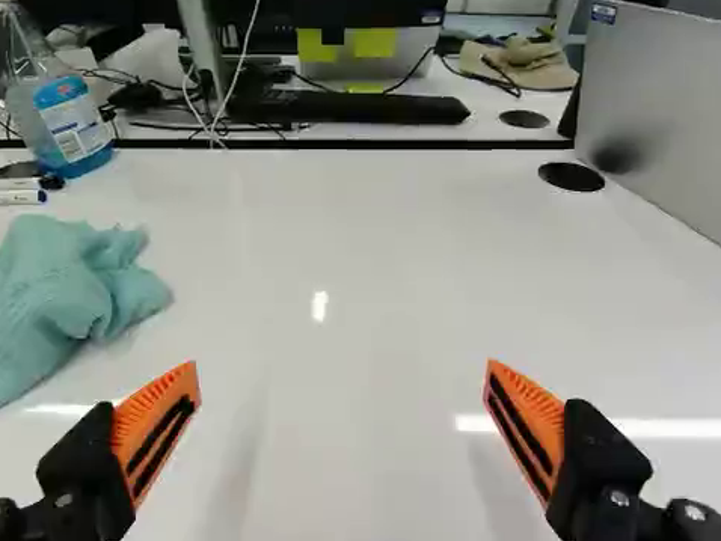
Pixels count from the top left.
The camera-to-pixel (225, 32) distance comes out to 0.523 m.
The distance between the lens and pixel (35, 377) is 0.239 m.
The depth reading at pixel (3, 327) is 0.233 m.
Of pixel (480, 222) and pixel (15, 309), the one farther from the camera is pixel (480, 222).
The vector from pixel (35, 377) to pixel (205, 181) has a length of 0.336 m.
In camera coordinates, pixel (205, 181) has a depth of 0.505 m.
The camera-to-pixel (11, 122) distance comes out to 0.619 m.
